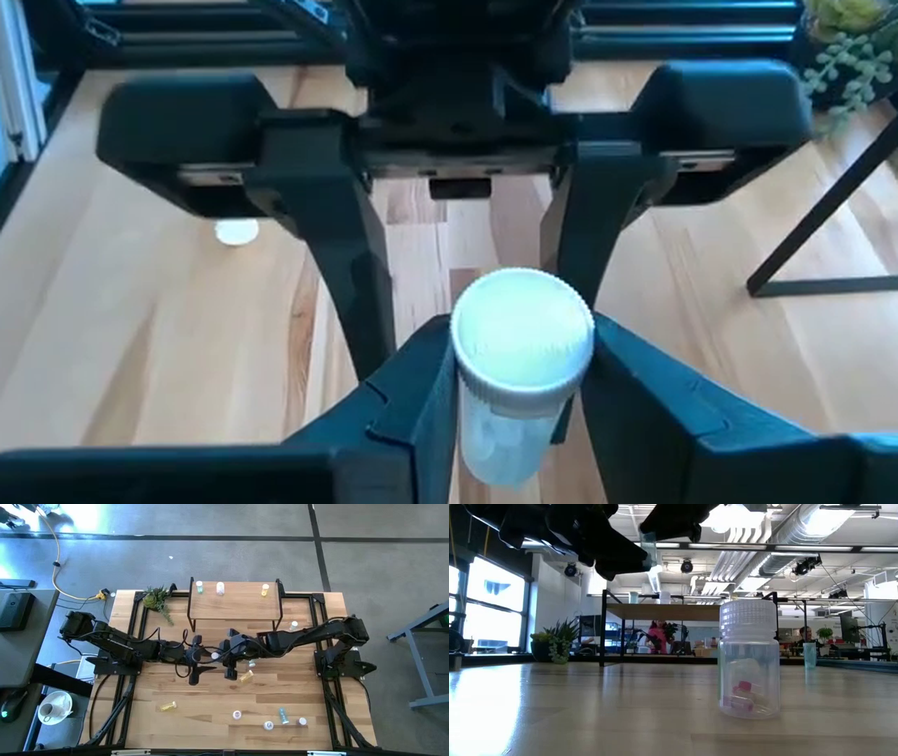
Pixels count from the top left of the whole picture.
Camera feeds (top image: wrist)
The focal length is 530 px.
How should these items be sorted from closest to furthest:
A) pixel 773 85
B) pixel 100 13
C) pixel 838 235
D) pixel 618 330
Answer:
1. pixel 618 330
2. pixel 773 85
3. pixel 838 235
4. pixel 100 13

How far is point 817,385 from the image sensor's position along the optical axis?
0.315 meters

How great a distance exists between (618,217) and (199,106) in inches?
4.74

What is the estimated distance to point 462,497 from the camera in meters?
0.284

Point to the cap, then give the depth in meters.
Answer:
[521, 330], 0.095 meters

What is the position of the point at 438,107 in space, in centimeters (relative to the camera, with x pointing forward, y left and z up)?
(14.4, 0.3, 4.0)

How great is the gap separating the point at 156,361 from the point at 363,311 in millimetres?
223

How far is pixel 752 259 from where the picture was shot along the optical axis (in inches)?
14.39

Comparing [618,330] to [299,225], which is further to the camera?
[299,225]

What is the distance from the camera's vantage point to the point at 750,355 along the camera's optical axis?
326 mm

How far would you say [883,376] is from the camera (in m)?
0.317

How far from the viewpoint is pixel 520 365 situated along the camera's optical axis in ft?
0.298

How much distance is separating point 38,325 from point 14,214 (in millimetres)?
103

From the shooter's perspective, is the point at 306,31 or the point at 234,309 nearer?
the point at 234,309

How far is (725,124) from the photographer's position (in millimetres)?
136

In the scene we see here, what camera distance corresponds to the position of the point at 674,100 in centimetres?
14.2

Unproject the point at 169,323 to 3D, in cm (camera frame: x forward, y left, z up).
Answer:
(34.1, 17.8, -4.5)

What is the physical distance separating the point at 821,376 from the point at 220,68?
0.531 meters
